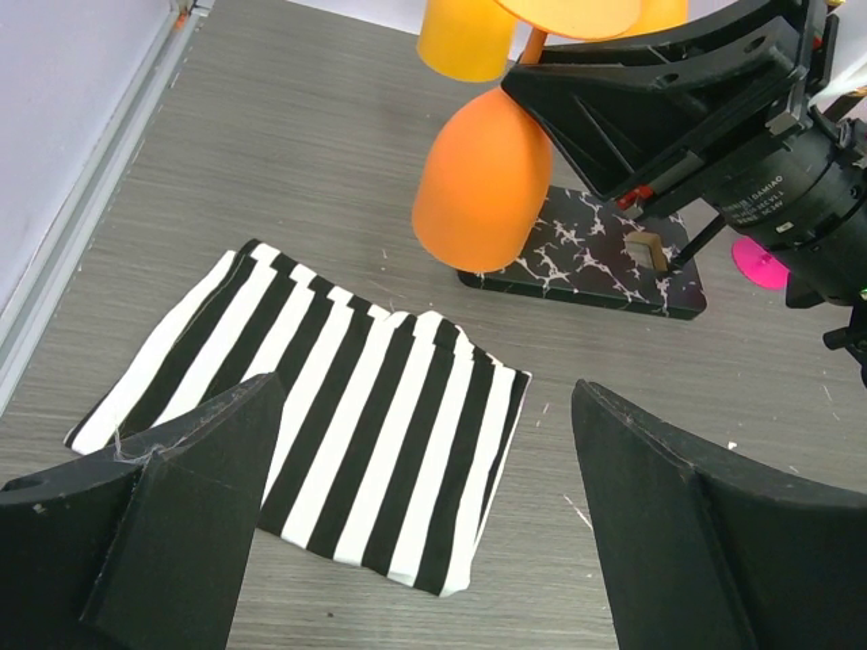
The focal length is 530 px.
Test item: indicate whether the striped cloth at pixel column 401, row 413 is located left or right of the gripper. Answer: Left, I think.
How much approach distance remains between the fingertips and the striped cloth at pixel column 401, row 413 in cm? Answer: Roughly 13.2cm ahead of the tips.
